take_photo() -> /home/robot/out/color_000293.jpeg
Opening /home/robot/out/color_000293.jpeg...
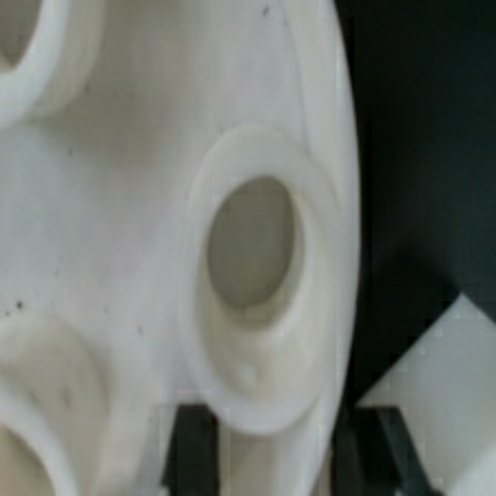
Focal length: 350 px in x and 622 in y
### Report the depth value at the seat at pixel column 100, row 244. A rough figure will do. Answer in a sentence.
The seat at pixel column 100, row 244 sits about 8 cm away.

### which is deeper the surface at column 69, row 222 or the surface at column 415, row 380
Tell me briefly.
Farther: the surface at column 415, row 380

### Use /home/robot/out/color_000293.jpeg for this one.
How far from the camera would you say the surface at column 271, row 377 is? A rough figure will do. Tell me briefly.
Close to 7 cm.

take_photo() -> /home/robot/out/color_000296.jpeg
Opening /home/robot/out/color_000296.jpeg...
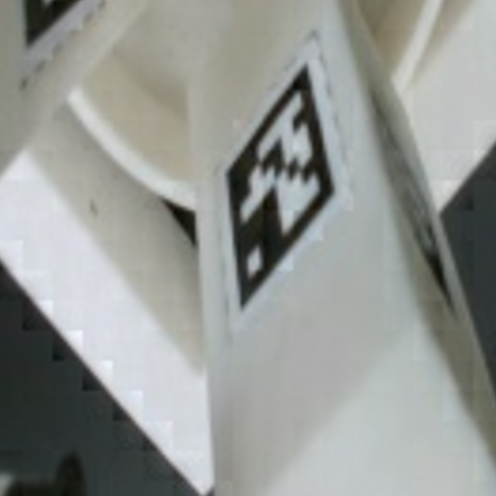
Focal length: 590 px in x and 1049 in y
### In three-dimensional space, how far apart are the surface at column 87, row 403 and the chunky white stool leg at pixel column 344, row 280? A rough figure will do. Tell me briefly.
Just about 15 cm.

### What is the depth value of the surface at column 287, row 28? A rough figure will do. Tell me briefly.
Looks like 11 cm.

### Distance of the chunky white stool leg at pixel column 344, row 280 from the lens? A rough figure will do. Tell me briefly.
8 cm from the camera.

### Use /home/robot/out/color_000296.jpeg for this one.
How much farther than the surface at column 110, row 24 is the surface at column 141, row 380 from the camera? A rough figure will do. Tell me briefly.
5 cm.

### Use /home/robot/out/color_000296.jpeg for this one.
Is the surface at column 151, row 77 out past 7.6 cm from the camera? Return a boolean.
True

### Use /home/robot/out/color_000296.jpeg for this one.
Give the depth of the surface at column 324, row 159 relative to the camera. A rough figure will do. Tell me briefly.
About 9 cm.

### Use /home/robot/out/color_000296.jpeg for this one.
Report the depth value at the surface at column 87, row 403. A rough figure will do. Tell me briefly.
Maybe 21 cm.

